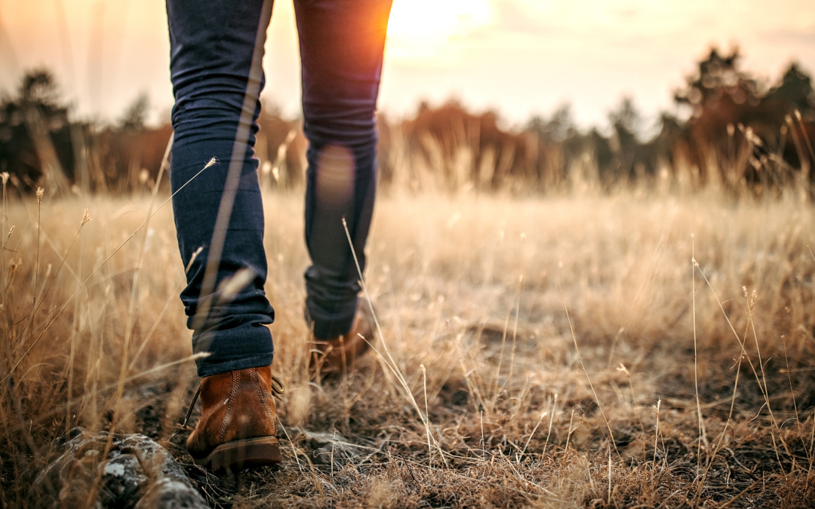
How far away does the boot sole at x=243, y=455 sit from the point where this was shot in mm?
617
Quick check: width of the brown leather boot at x=236, y=420 in mm?
106
Between the brown leather boot at x=236, y=420 and the jeans cuff at x=232, y=364, what's the distance in mm?
65
